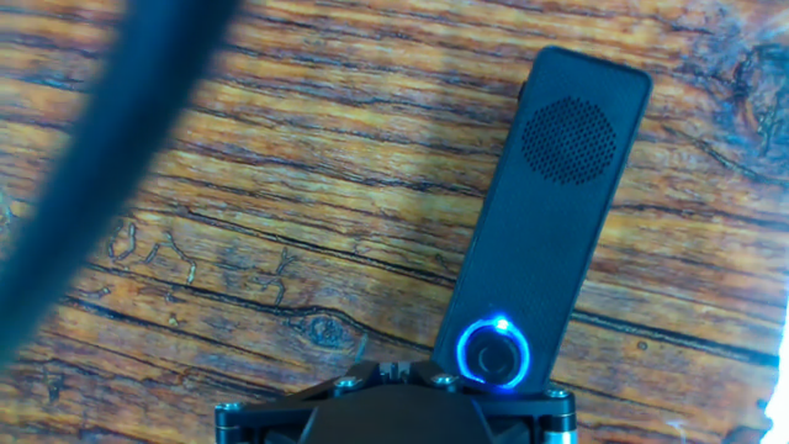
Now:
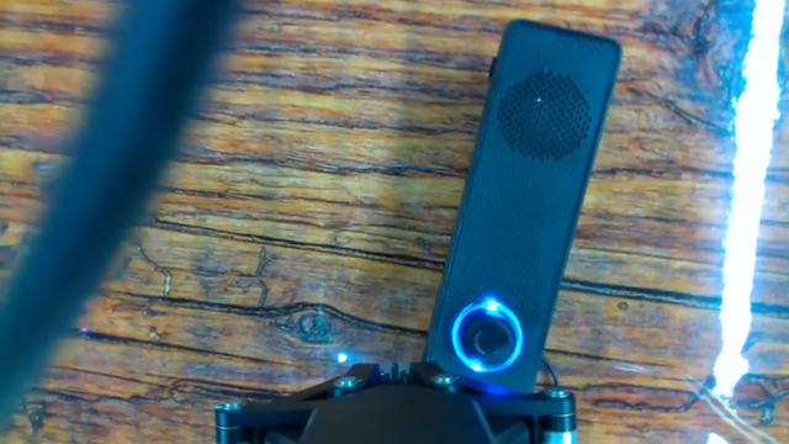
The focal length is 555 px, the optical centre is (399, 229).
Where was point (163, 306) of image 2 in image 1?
[185, 294]
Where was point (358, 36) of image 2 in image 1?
[397, 55]
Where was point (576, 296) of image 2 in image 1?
[593, 330]
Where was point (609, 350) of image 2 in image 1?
[624, 391]
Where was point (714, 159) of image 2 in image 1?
[748, 205]
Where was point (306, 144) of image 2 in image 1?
[337, 153]
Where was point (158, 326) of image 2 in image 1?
[178, 313]
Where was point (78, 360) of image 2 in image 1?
[99, 337]
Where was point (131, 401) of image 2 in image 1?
[143, 383]
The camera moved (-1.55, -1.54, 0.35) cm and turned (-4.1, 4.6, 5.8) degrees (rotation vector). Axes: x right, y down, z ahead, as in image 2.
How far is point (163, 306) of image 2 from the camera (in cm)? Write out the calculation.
Same point in image 1: (185, 294)
Lens distortion: small
Corrected for the turn = (185, 294) rotated by (4.1, -4.6, -5.8) degrees = (140, 280)
Shift in y = 280 - 306 = -26 px
Pixels from centre = 280 - 229 = 51 px
Depth = (focal length × move down - pixels from centre × move ahead) / shift = (555 × (-1.54) - 51 × 0.35) / (-26) = (-854.7 - 17.85) / (-26) = -872.55 / (-26) = 33.6 cm
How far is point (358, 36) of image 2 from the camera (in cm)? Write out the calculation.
Same point in image 1: (397, 55)
Lens distortion: small
Corrected for the turn = (397, 55) rotated by (4.1, -4.6, -5.8) degrees = (332, 13)
Shift in x = 332 - 358 = -26 px
Pixels from centre = 332 - 399 = -67 px
Depth = (focal length × move right - pixels from centre × move ahead) / shift = (555 × (-1.55) - (-67) × 0.35) / (-26) = (-860.25 - (-23.45)) / (-26) = -836.8 / (-26) = 32.2 cm
